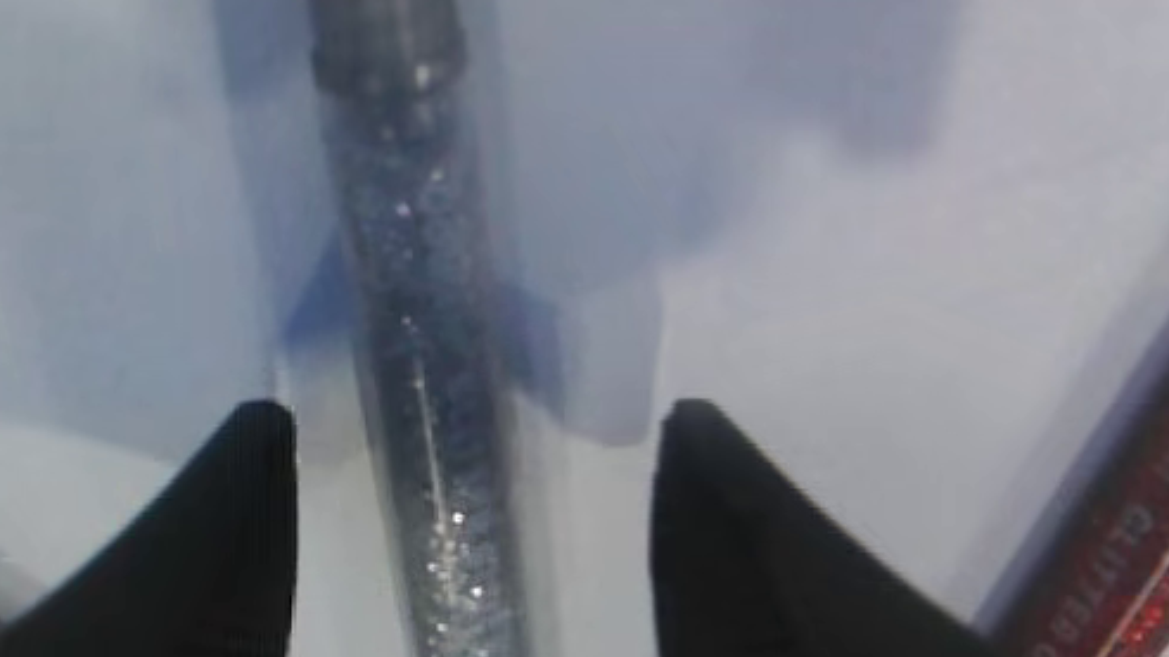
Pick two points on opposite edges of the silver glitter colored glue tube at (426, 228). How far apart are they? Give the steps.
Physical size ≈ 1.3 cm
Endpoints: (343, 240), (482, 221)
Size in pixels = sqrt((482 - 343)^2 + (240 - 221)^2) = 140 px
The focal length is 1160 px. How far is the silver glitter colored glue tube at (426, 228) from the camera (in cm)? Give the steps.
Depth = focal length * physical size / size in pixels = 1160 * 1.3 / 140 = 10.8 cm
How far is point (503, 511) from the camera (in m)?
0.126
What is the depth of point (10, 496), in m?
0.127
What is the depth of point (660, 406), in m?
0.131
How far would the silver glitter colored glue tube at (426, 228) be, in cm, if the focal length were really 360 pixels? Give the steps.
Depth = focal length * physical size / size in pixels = 360 * 1.3 / 140 = 3.3 cm
